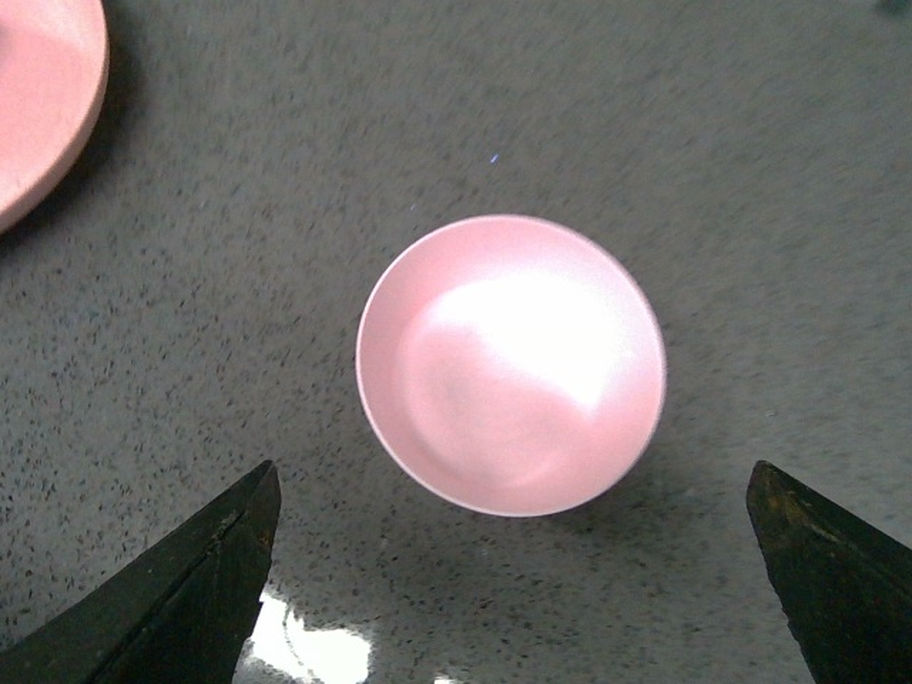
Q1. In the gripper's camera frame: up or down to point at the plate @ (x=52, y=39)?
A1. up

Q2. How far must you still advance to be level with the plate @ (x=52, y=39)?
A2. 251 millimetres

Q3. How far in the gripper's pointing direction does the bowl @ (x=510, y=352) lie beyond the fingertips?
A3. 152 millimetres

